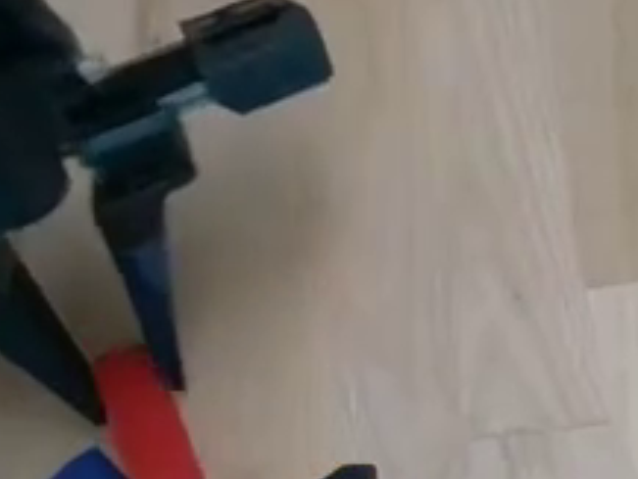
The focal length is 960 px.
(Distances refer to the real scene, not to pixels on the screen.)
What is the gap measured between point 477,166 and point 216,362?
11.2 cm

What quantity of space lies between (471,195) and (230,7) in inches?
3.98

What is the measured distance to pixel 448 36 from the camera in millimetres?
360

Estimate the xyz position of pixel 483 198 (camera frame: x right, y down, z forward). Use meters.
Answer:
(0.058, -0.014, 0.328)

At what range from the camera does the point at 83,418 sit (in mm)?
313

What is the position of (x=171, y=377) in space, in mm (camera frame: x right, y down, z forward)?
(-45, 44, 308)

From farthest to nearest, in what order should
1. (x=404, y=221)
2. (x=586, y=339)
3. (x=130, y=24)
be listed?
(x=130, y=24) > (x=404, y=221) > (x=586, y=339)

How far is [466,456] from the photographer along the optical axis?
289 millimetres

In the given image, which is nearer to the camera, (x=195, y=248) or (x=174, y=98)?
(x=174, y=98)

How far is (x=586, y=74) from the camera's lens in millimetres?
345

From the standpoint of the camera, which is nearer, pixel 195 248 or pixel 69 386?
pixel 69 386

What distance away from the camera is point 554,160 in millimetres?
331

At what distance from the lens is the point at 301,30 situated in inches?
10.72

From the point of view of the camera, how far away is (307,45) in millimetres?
272

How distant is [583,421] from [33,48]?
0.610 ft

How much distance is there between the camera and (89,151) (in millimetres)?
281

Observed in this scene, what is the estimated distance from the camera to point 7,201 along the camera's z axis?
0.734 feet

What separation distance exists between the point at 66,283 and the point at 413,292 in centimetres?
11.7

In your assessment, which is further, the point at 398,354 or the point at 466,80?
the point at 466,80

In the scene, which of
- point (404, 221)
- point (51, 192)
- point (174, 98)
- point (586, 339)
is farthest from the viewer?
point (404, 221)

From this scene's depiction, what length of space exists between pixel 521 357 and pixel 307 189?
0.096m

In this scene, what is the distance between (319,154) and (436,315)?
75 millimetres

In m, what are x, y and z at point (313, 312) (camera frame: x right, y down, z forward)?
(-0.001, 0.025, 0.318)
